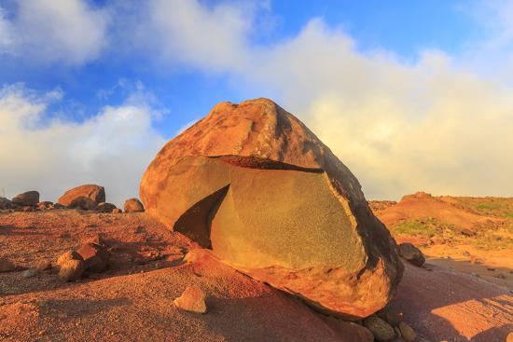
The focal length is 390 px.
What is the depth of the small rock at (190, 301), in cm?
376.2
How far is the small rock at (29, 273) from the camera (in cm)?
511.3
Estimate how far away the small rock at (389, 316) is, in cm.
535.5
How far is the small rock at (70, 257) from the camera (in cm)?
523.6
